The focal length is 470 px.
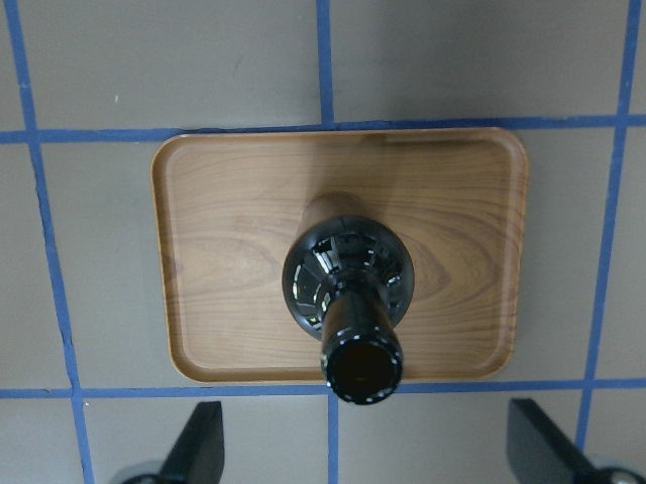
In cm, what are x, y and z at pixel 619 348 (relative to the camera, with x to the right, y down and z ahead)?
(28.5, 10.2, 45.4)

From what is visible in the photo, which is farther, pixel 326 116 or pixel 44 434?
pixel 44 434

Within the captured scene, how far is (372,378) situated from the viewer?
0.20 m

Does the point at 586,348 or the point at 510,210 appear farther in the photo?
the point at 586,348

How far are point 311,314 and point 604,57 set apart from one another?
340 millimetres

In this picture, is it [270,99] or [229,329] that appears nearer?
[270,99]

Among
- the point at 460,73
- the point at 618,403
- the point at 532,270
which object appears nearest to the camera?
the point at 460,73

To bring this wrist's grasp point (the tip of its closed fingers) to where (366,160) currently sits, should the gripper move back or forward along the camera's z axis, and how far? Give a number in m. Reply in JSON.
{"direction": "forward", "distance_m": 0.255}

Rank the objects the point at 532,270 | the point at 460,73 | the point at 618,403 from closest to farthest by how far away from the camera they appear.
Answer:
the point at 460,73, the point at 532,270, the point at 618,403

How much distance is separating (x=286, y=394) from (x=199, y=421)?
35.2cm

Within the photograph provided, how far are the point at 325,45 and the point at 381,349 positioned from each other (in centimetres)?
29.0

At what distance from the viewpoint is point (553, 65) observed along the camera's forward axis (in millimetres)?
396

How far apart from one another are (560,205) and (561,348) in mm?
141

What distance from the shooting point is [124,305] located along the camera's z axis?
45.1 centimetres

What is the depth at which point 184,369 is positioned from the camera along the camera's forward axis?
0.46m

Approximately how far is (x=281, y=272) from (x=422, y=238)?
135 mm

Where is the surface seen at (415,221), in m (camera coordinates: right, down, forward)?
(0.082, -0.021, 0.426)

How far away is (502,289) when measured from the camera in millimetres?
440

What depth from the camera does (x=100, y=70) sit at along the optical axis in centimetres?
40.2

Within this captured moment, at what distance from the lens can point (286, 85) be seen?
40.4cm

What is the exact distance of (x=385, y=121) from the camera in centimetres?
40.8

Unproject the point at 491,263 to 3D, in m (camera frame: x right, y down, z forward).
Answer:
(0.153, 0.018, 0.434)

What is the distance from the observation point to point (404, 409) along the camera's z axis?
1.546ft

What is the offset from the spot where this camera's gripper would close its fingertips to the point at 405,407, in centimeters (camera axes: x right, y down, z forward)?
(6.8, 10.8, 31.0)

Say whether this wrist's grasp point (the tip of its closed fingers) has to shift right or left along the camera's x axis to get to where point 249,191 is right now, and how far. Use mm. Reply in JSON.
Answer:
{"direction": "left", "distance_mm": 81}

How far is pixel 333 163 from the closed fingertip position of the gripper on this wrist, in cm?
28.7

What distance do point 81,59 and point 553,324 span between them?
49.1cm
